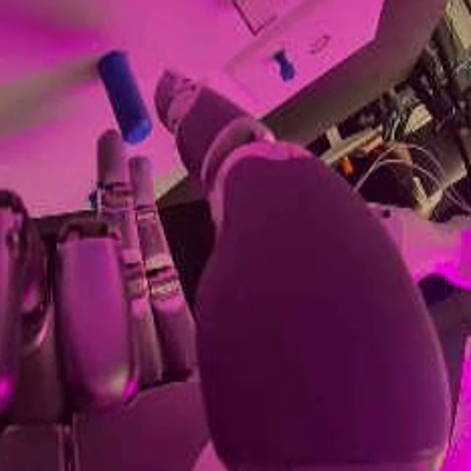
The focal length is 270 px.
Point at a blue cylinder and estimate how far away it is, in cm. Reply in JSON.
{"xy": [118, 79], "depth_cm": 12.5}
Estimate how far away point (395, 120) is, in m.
1.174
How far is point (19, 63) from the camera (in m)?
0.102
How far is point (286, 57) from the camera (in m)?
0.210
